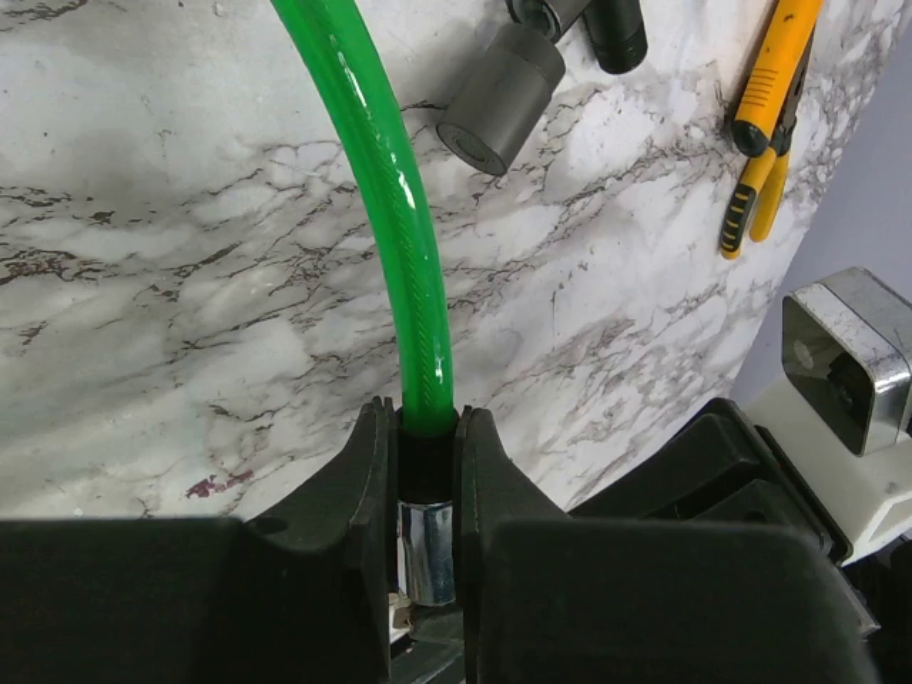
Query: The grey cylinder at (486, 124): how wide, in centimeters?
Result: 2.6cm
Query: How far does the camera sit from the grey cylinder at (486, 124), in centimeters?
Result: 17.3cm
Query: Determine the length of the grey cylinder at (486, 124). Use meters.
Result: 0.045m
